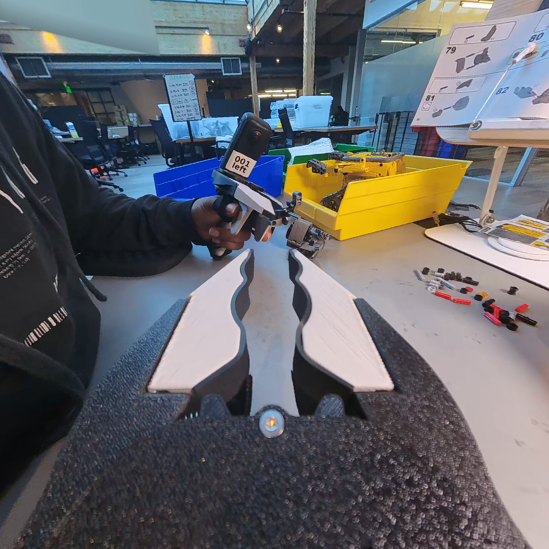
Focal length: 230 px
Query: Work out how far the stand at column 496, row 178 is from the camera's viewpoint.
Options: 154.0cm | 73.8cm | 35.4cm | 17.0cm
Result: 35.4cm
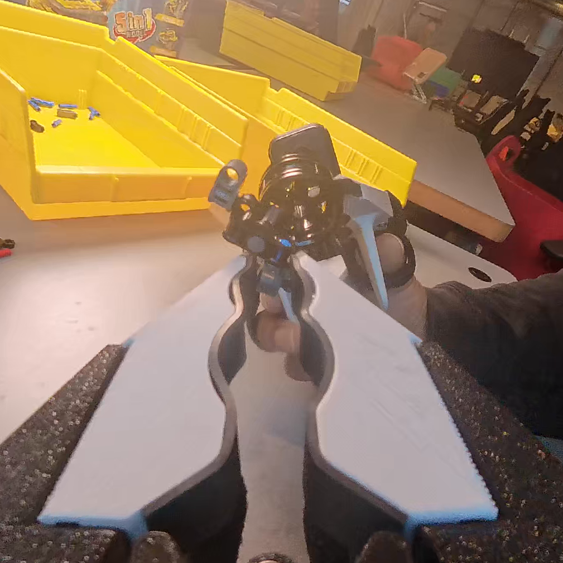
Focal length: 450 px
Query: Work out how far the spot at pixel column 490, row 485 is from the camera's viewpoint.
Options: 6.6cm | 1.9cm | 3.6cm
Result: 6.6cm
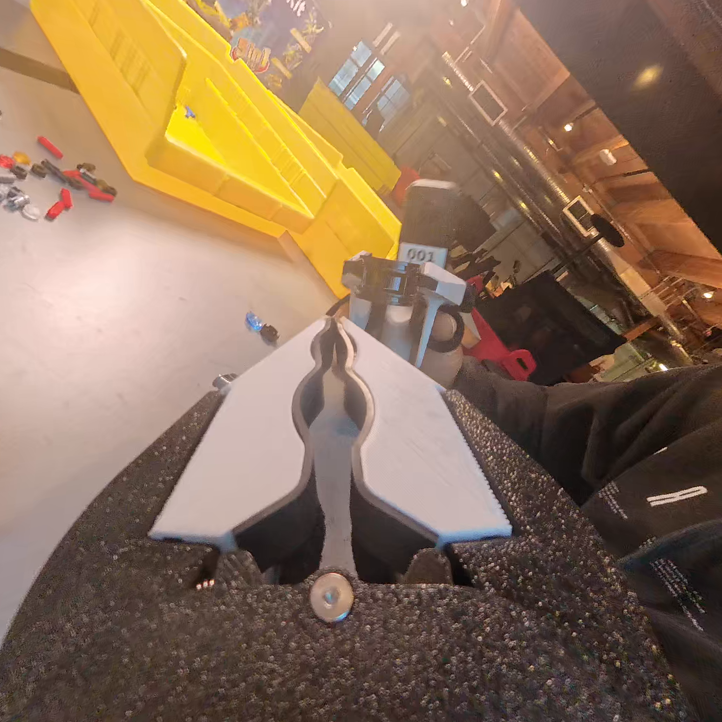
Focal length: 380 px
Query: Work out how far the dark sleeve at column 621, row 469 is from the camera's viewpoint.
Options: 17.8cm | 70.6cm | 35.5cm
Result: 35.5cm
